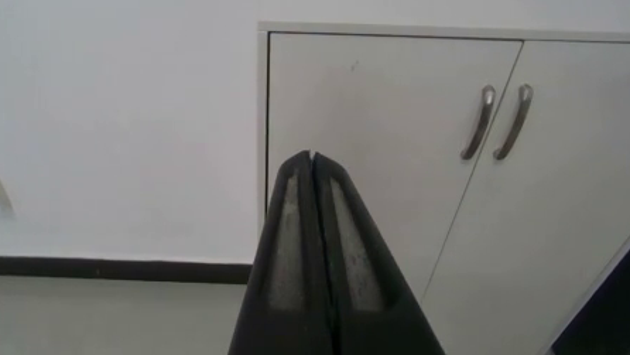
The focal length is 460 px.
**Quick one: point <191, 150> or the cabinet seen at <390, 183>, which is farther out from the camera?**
Point <191, 150>.

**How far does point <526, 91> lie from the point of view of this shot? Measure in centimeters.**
44.3 centimeters.

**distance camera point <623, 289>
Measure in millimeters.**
771 millimeters.

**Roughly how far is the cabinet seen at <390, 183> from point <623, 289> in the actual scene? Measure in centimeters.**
51.6 centimeters.

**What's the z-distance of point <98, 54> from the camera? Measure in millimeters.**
648 millimeters.

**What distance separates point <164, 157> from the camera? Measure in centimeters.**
76.9 centimeters.

